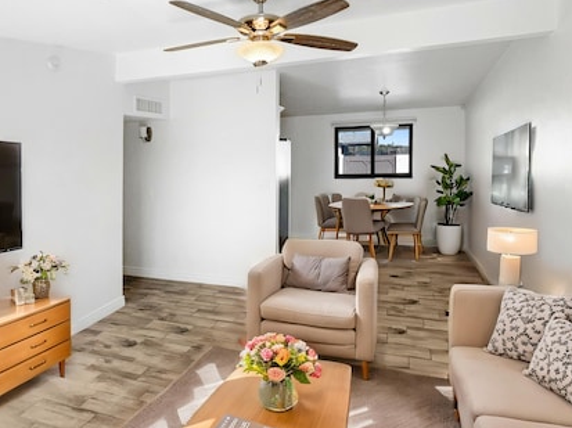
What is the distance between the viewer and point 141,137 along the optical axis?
5.39 meters

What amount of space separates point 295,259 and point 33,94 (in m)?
2.43

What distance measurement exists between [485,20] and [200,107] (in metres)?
3.37

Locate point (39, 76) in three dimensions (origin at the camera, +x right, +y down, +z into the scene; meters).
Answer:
(-1.94, -1.07, 3.17)

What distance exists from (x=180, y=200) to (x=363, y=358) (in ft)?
11.4

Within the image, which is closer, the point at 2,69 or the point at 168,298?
the point at 2,69

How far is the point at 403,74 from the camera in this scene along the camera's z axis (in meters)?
5.32

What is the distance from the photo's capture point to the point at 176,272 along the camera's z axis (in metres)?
5.44

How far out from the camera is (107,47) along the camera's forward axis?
3689mm

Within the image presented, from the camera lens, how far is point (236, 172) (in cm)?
510

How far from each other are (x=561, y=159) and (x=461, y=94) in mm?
4223

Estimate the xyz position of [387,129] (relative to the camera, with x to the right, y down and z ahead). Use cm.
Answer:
(172, -142, 696)

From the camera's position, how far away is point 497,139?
4627mm

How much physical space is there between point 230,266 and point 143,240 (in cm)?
138

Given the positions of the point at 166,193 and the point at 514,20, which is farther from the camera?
the point at 166,193

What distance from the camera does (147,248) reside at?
5552 mm

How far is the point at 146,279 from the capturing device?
546 centimetres

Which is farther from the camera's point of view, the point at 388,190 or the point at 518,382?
the point at 388,190

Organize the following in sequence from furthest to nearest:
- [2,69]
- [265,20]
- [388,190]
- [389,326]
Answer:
[388,190]
[389,326]
[2,69]
[265,20]

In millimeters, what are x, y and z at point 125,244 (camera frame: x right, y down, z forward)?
(-2328, 454, 5691)

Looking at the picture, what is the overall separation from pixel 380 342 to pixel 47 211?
3.00 m

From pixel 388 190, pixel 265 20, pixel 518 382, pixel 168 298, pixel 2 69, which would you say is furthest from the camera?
pixel 388 190

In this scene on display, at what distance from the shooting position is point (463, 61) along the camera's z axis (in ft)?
16.0
